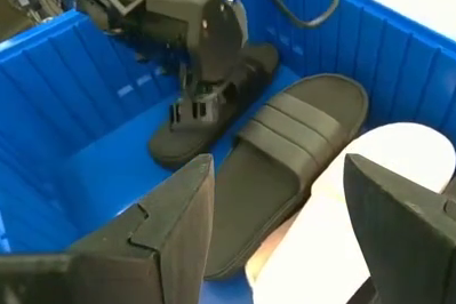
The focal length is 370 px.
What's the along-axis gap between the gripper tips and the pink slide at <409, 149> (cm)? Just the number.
23.7

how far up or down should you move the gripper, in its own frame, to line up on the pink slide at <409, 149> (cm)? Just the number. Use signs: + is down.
11.5

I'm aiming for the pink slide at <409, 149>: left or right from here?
right

